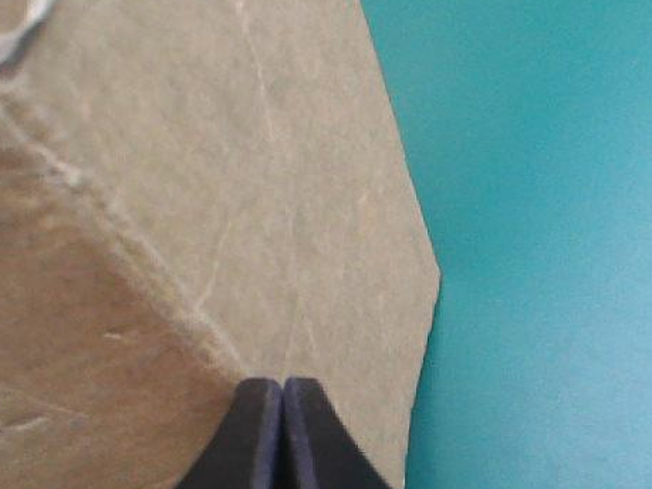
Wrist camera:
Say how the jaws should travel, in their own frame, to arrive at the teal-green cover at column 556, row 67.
Right by 10.4cm, up by 4.2cm and forward by 16.8cm.
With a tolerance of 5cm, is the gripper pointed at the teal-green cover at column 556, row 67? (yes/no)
No.
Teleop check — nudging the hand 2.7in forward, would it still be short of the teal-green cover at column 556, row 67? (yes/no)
Yes.
